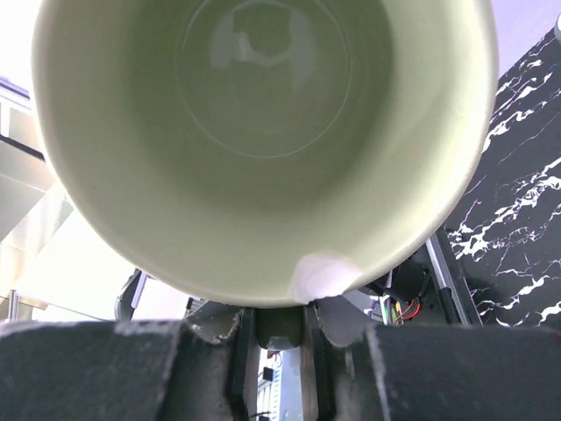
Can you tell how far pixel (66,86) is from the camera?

2.5 inches

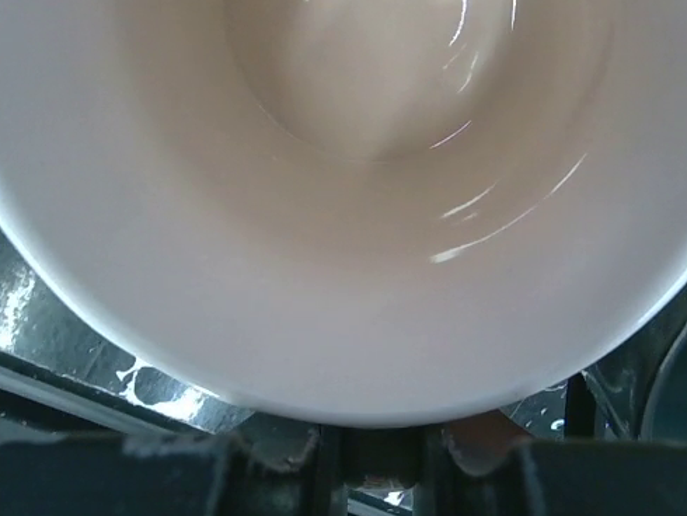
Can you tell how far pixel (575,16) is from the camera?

4.2 inches

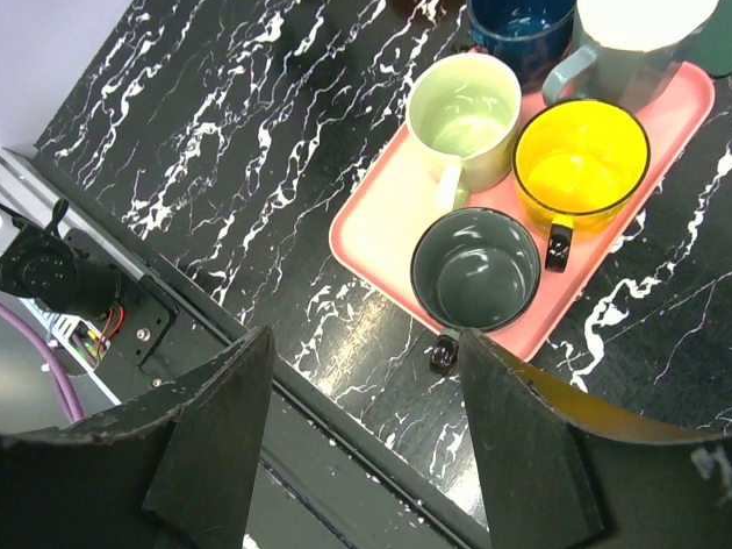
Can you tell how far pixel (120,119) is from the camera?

22.9 inches

